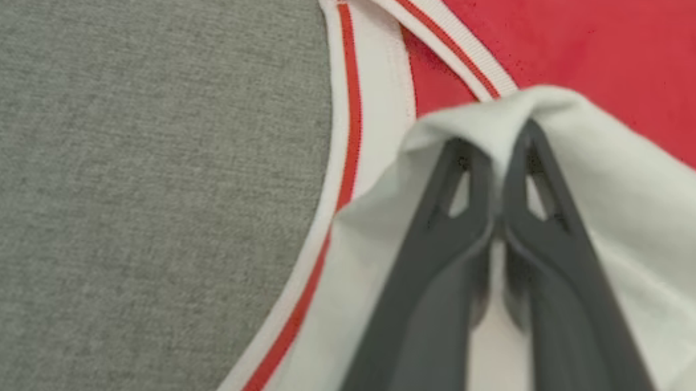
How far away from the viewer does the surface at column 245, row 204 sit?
16.2 centimetres

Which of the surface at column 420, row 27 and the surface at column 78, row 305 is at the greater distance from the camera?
the surface at column 420, row 27

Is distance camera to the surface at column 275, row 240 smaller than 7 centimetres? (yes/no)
no

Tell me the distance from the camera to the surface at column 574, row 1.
20.1 centimetres

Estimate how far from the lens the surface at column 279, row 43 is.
18.8 centimetres

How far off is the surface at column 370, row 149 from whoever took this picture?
17.1 centimetres

